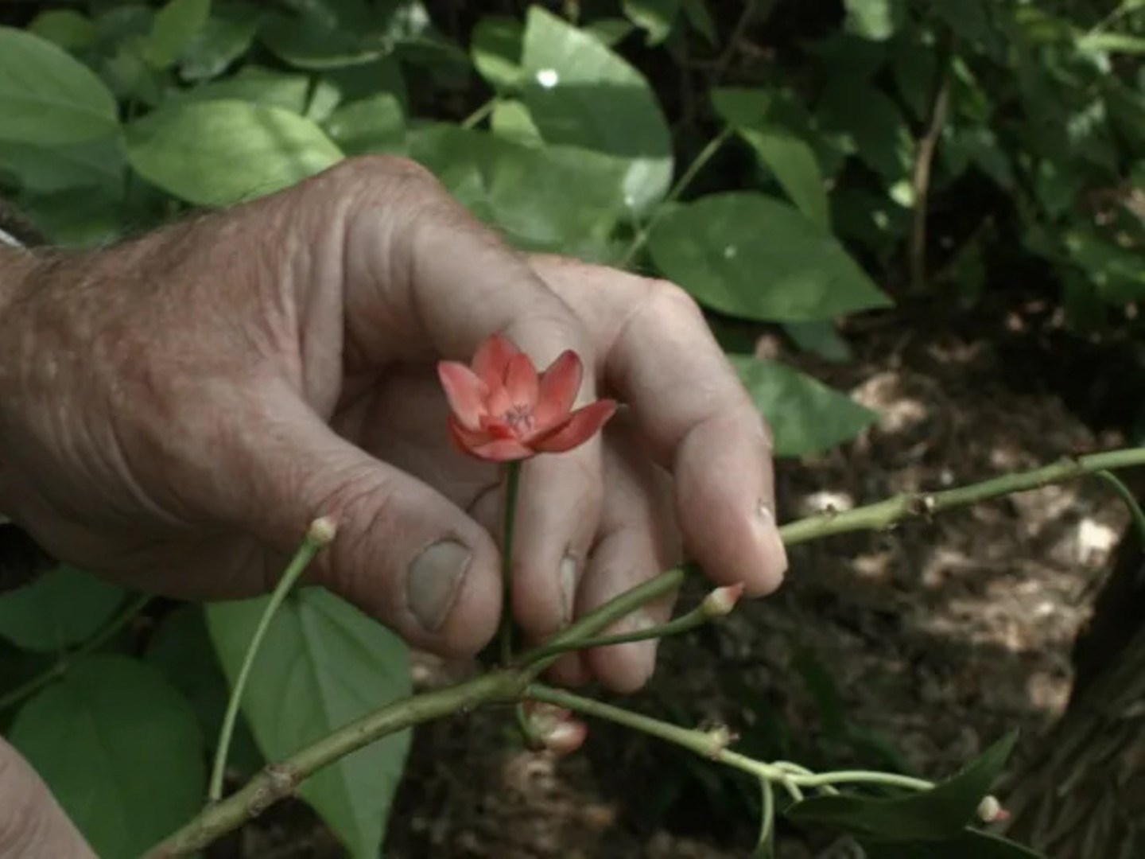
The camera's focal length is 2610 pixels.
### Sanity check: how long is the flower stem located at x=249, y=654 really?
Probably 5.2 cm.

